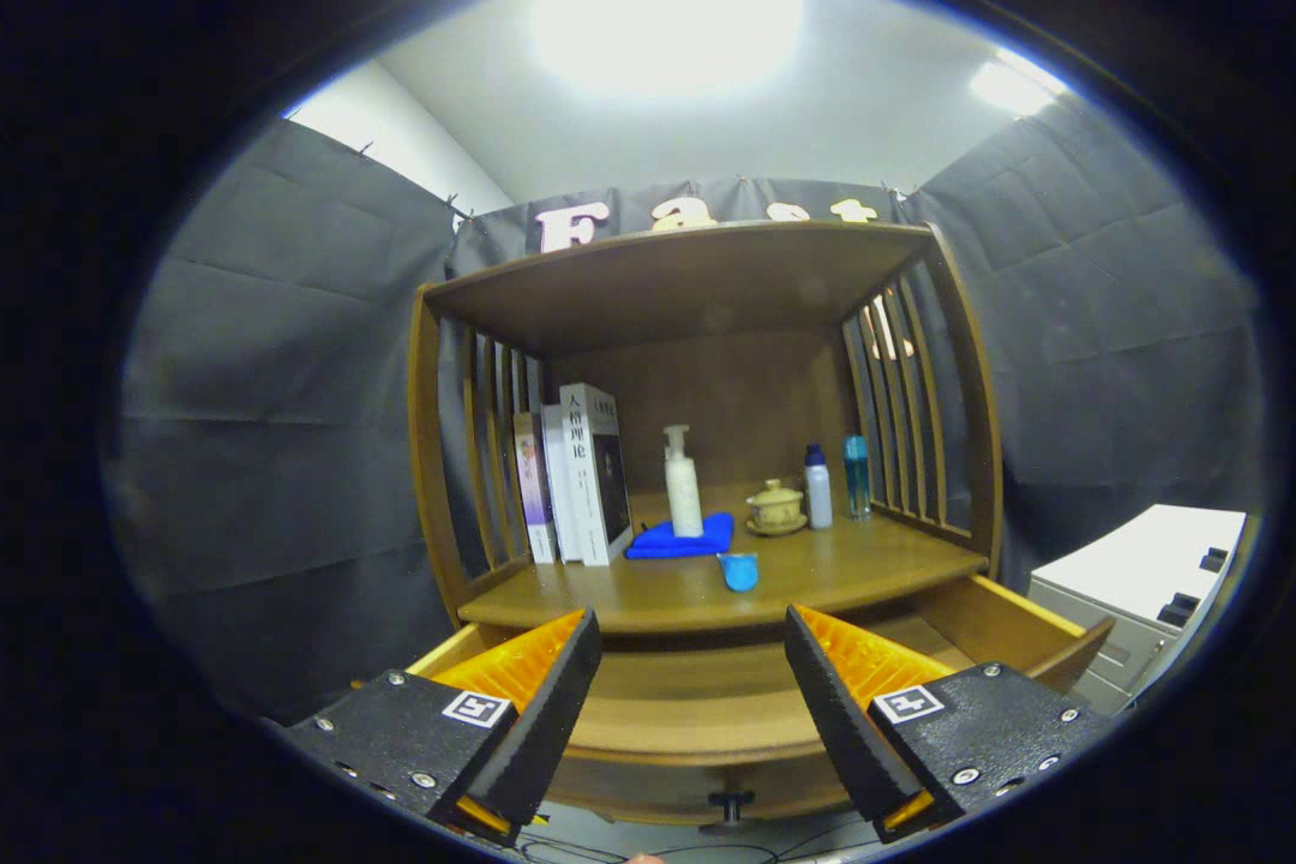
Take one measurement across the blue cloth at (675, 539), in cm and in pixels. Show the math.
Actual size ≈ 14.4 cm
Endpoints: (629, 547), (733, 530)
Apparent size = √((733 - 629)² + (547 - 530)²) = 105 px
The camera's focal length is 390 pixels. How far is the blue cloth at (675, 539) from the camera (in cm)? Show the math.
Depth = focal length × actual size / apparent size = 390 × 14.4 / 105 = 53.5 cm
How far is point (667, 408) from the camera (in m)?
0.65
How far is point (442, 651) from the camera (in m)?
0.26
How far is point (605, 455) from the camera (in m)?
0.54
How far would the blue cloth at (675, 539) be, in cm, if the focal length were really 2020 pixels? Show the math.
Depth = focal length × actual size / apparent size = 2020 × 14.4 / 105 = 277.0 cm
